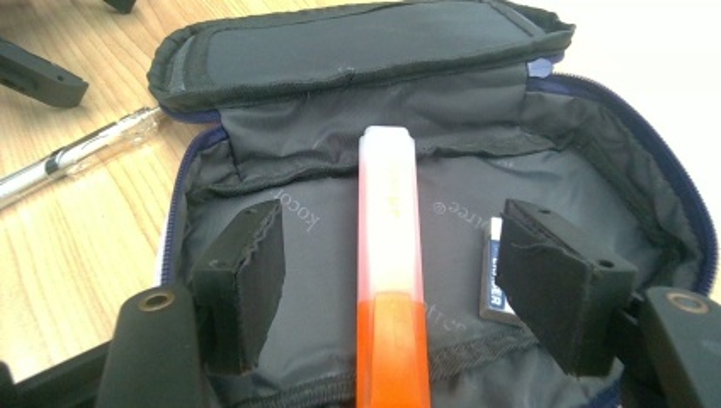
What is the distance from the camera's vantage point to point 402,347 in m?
0.124

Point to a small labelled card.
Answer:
[490, 283]

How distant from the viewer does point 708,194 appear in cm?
19.1

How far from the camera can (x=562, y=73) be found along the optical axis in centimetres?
18.4

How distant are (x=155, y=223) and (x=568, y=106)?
20.8cm

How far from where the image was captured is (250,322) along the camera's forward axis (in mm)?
75

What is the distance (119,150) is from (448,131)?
169mm

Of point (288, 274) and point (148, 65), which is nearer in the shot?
point (288, 274)

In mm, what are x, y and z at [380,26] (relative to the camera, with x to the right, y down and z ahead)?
(12, -103, 213)

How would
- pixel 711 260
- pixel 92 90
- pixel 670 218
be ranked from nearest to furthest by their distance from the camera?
pixel 711 260 < pixel 670 218 < pixel 92 90

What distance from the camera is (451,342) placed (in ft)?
0.465

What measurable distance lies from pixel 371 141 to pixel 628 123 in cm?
11.7

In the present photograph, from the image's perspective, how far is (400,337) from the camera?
4.94 inches

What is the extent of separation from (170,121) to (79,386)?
0.557ft

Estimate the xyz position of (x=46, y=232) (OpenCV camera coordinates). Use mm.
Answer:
(-141, 13, 165)

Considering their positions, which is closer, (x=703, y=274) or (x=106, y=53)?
(x=703, y=274)

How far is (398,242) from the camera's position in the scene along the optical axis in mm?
142

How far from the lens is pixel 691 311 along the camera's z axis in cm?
6.1
